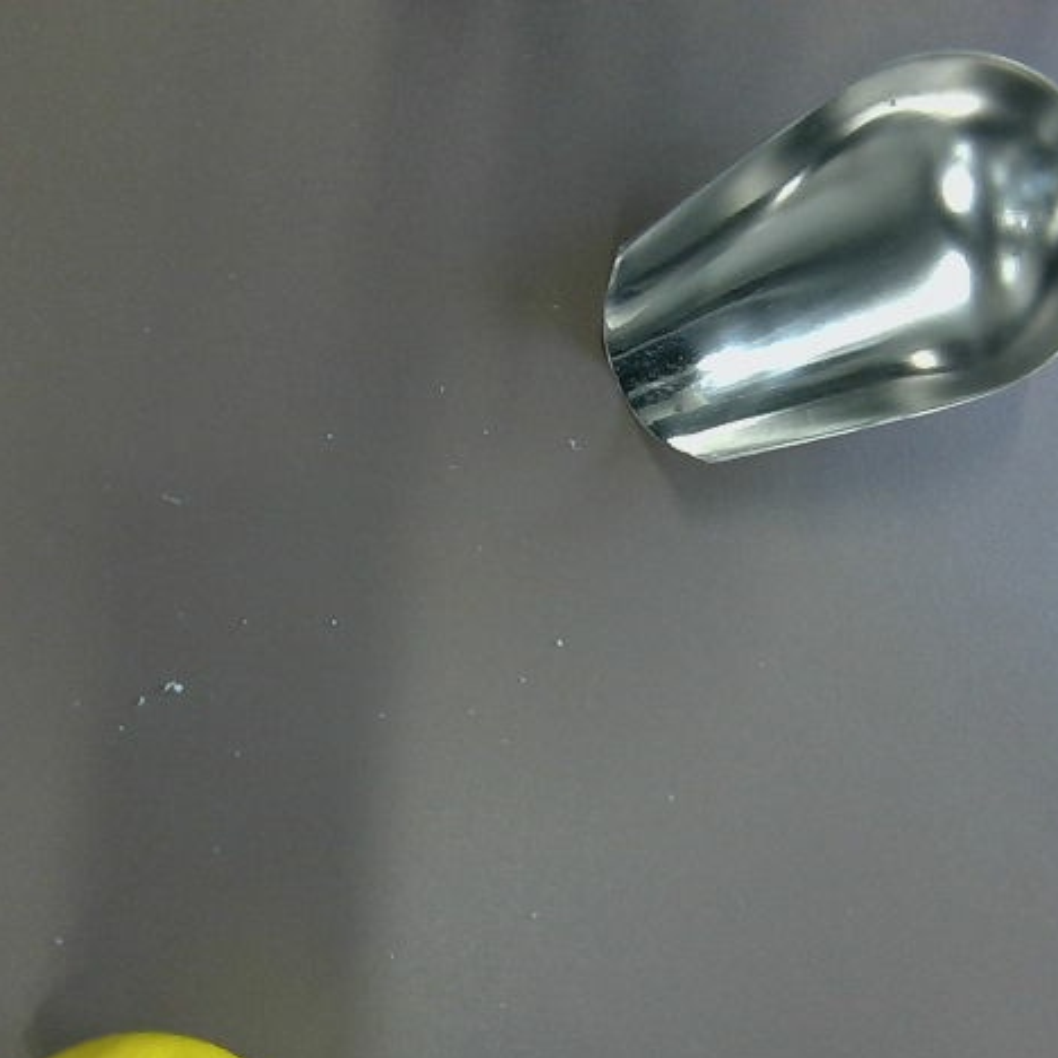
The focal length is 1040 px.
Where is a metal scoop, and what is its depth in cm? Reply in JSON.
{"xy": [903, 254], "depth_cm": 30.9}
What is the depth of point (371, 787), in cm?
32.9
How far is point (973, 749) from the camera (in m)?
0.344
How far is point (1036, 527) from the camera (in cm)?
34.3
